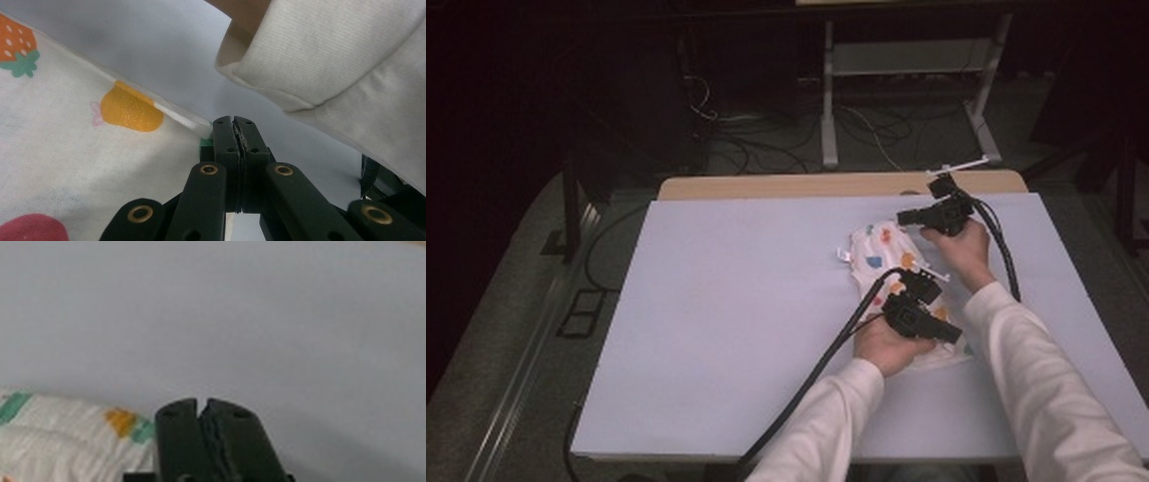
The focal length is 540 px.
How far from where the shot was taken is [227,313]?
184 millimetres

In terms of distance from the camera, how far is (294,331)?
0.575ft

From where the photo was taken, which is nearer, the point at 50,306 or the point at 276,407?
the point at 276,407

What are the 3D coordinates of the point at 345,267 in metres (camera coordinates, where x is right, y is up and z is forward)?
(0.043, 0.031, 0.186)

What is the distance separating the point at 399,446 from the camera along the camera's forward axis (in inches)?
5.82

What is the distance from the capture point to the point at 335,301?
0.587ft

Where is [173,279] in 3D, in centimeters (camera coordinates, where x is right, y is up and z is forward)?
(-1.5, 3.0, 19.9)

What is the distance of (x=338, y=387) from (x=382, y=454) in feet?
0.08

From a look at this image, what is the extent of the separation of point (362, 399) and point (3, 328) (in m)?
0.13

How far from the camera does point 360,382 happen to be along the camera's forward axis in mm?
161

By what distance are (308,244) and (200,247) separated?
0.04m

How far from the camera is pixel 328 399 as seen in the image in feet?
0.52

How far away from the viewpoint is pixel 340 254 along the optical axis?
18.9 cm

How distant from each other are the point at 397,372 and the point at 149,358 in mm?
77

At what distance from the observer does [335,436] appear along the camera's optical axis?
0.501 feet

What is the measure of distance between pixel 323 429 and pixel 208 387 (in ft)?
0.12

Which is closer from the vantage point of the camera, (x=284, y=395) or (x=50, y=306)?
(x=284, y=395)

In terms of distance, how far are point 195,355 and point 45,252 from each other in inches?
3.51

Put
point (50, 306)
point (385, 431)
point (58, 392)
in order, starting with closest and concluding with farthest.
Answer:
point (385, 431)
point (58, 392)
point (50, 306)

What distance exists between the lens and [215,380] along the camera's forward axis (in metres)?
0.17

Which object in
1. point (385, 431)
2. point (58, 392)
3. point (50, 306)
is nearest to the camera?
point (385, 431)

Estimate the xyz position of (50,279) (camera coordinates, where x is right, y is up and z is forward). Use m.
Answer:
(-0.065, 0.033, 0.211)
